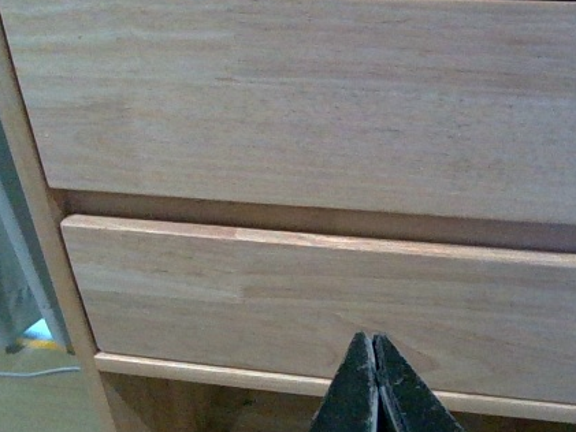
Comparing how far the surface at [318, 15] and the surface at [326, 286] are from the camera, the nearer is the surface at [318, 15].
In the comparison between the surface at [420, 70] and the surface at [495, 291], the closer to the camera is the surface at [420, 70].
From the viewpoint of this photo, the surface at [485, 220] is 347 millimeters away.
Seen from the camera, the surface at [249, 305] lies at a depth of 410 millimeters.
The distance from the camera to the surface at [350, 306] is 392 millimeters.
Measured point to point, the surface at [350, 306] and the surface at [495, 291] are 101 millimeters apart.
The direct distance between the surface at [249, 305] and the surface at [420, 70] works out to 210 millimeters.
